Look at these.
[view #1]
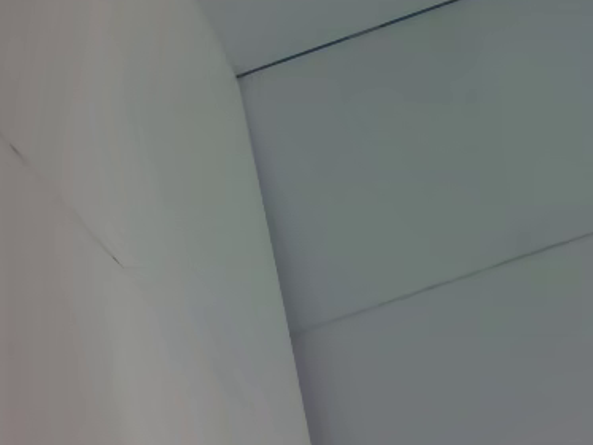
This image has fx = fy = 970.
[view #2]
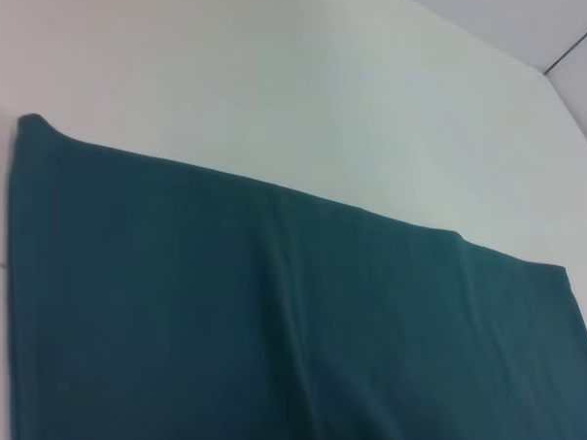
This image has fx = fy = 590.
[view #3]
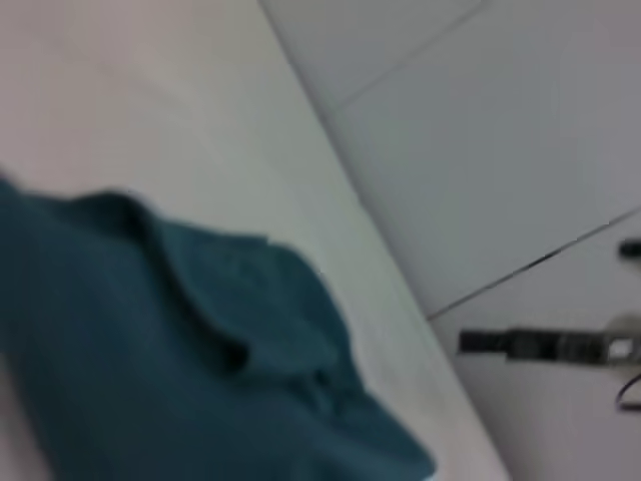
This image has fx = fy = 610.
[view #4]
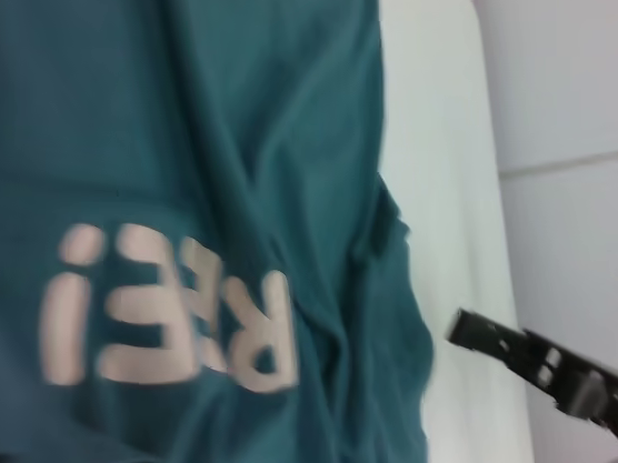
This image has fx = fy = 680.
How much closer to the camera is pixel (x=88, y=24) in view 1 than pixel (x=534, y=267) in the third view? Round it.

14 centimetres

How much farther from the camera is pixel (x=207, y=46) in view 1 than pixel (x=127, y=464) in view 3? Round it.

92 centimetres

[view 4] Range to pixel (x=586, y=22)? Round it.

78 centimetres

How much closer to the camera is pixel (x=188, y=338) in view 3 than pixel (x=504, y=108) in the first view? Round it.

83 centimetres

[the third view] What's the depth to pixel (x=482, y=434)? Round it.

82 centimetres

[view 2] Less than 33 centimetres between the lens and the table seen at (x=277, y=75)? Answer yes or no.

no

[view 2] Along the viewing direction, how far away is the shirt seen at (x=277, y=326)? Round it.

36 centimetres

